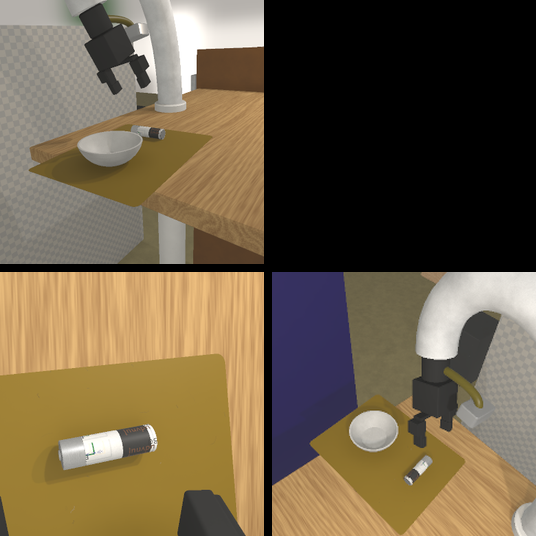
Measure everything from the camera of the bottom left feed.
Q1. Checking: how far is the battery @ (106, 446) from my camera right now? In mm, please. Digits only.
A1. 177

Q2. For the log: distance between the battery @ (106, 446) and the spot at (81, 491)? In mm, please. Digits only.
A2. 46

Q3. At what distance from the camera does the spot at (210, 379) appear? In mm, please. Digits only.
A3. 232

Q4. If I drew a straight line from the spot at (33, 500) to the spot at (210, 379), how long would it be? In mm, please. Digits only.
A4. 174

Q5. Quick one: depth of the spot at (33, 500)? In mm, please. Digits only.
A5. 179

